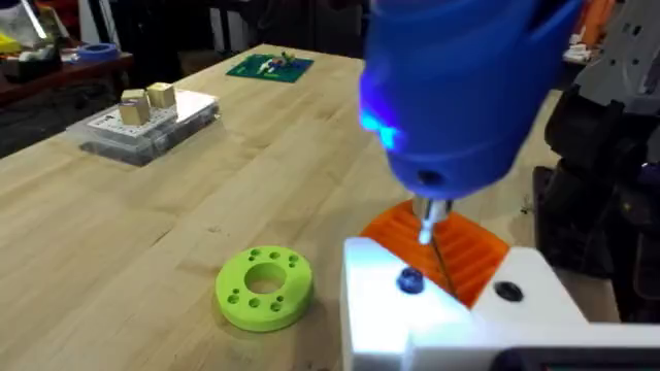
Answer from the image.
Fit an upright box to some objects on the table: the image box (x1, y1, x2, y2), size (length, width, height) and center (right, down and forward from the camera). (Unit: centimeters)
1. lime green ring: [216, 245, 312, 332]; [8.4, 8.3, 2.1]; [-6.0, 9.6, 34.5] cm

